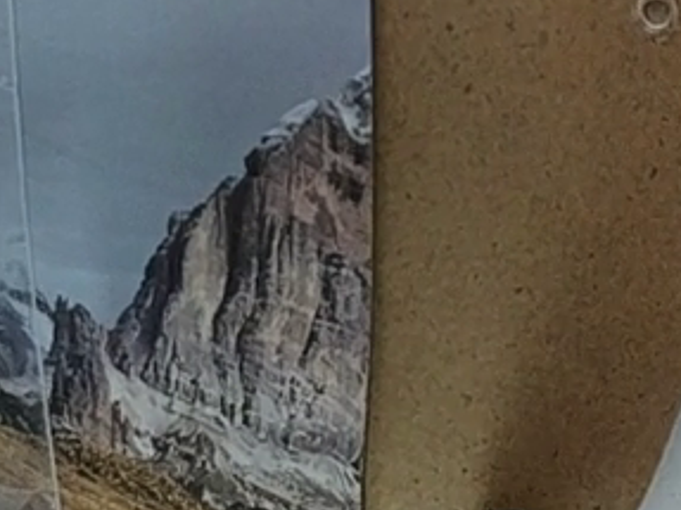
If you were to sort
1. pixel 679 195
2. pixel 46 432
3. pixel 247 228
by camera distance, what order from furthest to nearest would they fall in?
1. pixel 46 432
2. pixel 247 228
3. pixel 679 195

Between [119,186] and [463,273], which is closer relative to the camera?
[463,273]

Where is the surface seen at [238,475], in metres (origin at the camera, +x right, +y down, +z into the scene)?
(-0.015, 0.034, 0.123)

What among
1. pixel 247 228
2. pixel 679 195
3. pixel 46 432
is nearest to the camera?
pixel 679 195

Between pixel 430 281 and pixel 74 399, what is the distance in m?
0.072

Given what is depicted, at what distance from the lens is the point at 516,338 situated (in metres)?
0.097

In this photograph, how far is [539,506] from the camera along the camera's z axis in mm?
101

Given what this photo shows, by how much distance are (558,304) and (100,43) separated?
7.4 cm

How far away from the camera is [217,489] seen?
4.96 inches

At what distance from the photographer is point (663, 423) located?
91 millimetres

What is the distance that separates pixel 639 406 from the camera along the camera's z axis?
0.092 m

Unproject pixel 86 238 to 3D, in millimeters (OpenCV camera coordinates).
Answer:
(-40, -2, 125)

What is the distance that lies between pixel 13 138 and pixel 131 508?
0.068 metres

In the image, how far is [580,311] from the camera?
92 mm

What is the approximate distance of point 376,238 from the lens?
10.1 cm

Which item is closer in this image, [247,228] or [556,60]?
[556,60]

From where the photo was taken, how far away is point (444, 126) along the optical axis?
93mm

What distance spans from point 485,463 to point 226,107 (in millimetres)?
58

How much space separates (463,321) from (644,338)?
2.2 centimetres

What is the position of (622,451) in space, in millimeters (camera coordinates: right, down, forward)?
(35, 24, 94)

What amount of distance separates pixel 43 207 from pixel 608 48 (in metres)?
0.091

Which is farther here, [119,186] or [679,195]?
[119,186]

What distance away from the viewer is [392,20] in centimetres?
9.2
